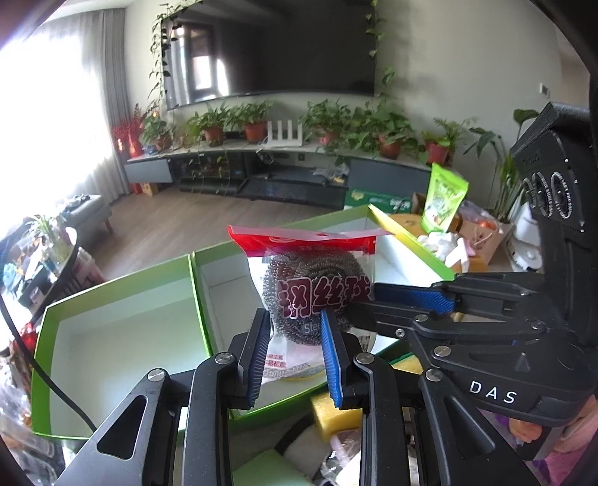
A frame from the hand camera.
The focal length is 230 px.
Question: Compare the depth of the bag located at <314, 284> and the spot at pixel <210, 277>. Which is farther?
[A] the spot at pixel <210, 277>
[B] the bag located at <314, 284>
Answer: A

Question: Compare the depth of the spot at pixel <202, 184> and the spot at pixel <301, 182>. Which is farther?
[A] the spot at pixel <202, 184>
[B] the spot at pixel <301, 182>
Answer: A

Question: Compare the depth of the spot at pixel <123, 174> and the spot at pixel <128, 140>. Which is farther?
[A] the spot at pixel <128, 140>
[B] the spot at pixel <123, 174>
Answer: B

